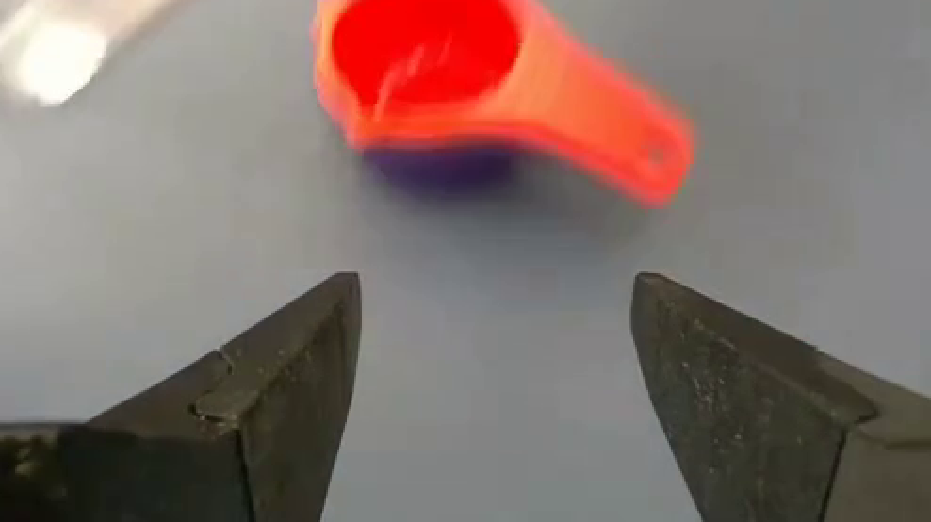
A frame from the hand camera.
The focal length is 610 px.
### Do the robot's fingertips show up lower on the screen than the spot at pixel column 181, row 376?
No

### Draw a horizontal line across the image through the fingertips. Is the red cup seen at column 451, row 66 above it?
Yes

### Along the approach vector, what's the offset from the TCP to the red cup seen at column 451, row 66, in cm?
Roughly 14.1 centimetres

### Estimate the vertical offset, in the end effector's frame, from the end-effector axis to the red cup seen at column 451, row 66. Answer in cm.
2.1 centimetres up

